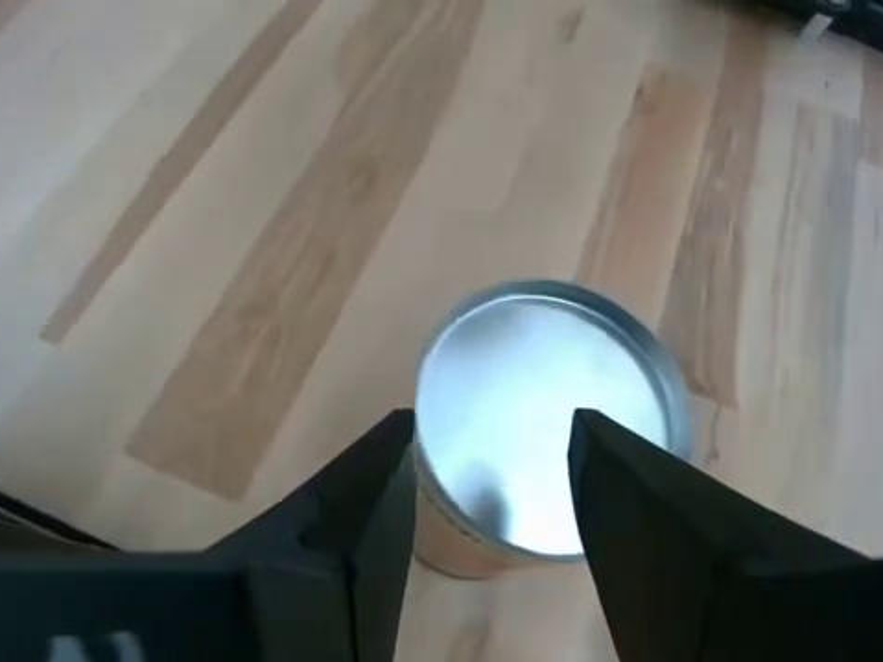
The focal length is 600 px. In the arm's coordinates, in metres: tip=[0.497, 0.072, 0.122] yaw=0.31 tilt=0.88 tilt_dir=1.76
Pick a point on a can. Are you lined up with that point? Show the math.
Can: at (542, 351)
Spot straight below the gripper: (464, 479)
Error right in the image ≈ 0.020 m
Error up in the image ≈ 0.032 m
Image right, in the arm's axes = (cos(yaw), sin(yaw)) = (cos(0.31), sin(0.31)) = (0.952, 0.305)
Image up, in the arm's axes = (-sin(yaw), cos(yaw)) = (-0.305, 0.952)
Move = error right × image right + error up × image up = 0.020 × (0.952, 0.305) + 0.032 × (-0.305, 0.952) = (0.009, 0.037) m
New position = tip + move = (0.497, 0.072) + (0.009, 0.037) = (0.506, 0.109) m
Length of the move = √(0.009² + 0.037²) = 0.038 m
Lined up (within 0.02 m)? 0.038 ≥ 0.02, so no
